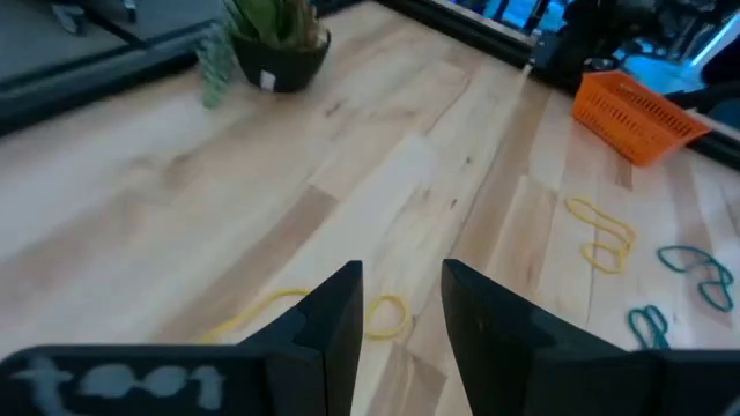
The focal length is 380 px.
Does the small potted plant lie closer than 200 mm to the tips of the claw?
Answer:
no
